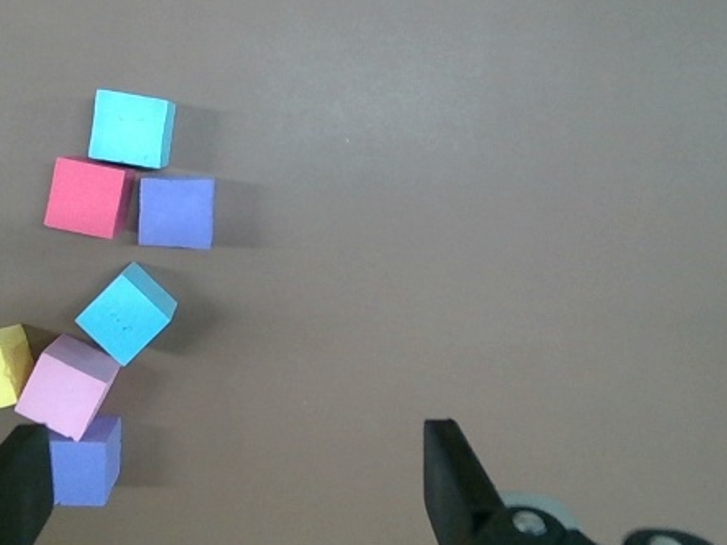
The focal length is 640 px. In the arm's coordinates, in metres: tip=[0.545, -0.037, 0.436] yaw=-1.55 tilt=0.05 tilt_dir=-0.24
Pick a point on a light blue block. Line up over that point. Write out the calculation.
Light blue block: at (133, 126)
Spot straight below the gripper: (259, 230)
Error right in the picture ≈ -0.103 m
Error up in the picture ≈ 0.096 m
Picture right, in the arm's axes = (cos(yaw), sin(yaw)) = (cos(-1.55), sin(-1.55)) = (0.021, -1.000)
Picture up, in the arm's axes = (-sin(yaw), cos(yaw)) = (1.000, 0.021)
Move = error right · picture right + error up · picture up = -0.103 · (0.021, -1.000) + 0.096 · (1.000, 0.021) = (0.094, 0.105) m
Target = tip + move = (0.545, -0.037) + (0.094, 0.105) = (0.639, 0.068) m
Distance to move = √(0.094² + 0.105²) = 0.141 m
Lined up to begin with (within 0.02 m)? 0.141 ≥ 0.02, so no
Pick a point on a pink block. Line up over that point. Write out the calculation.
Pink block: at (71, 380)
Spot straight below the gripper: (259, 230)
Error right in the picture ≈ -0.165 m
Error up in the picture ≈ -0.123 m
Picture right, in the arm's axes = (cos(yaw), sin(yaw)) = (cos(-1.55), sin(-1.55)) = (0.021, -1.000)
Picture up, in the arm's axes = (-sin(yaw), cos(yaw)) = (1.000, 0.021)
Move = error right · picture right + error up · picture up = -0.165 · (0.021, -1.000) + (-0.123) · (1.000, 0.021) = (-0.126, 0.162) m
Target = tip + move = (0.545, -0.037) + (-0.126, 0.162) = (0.419, 0.125) m
Distance to move = √((-0.126)² + 0.162²) = 0.205 m
Lined up to begin with (within 0.02 m)? 0.205 ≥ 0.02, so no
